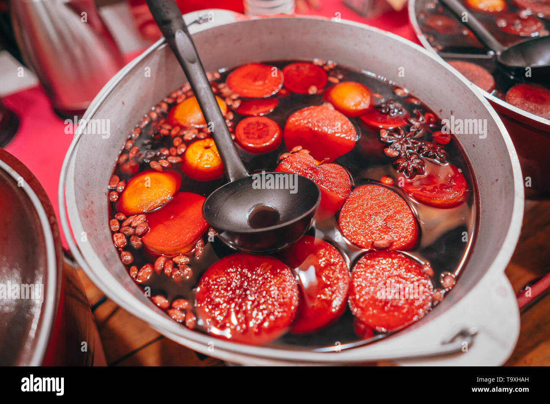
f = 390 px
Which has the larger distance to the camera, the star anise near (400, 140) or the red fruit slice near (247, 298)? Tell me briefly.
The star anise is the more distant one.

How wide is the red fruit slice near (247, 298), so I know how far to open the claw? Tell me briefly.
Around 2.9 inches across.

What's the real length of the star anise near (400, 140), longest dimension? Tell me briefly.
I'd say 1.5 inches.

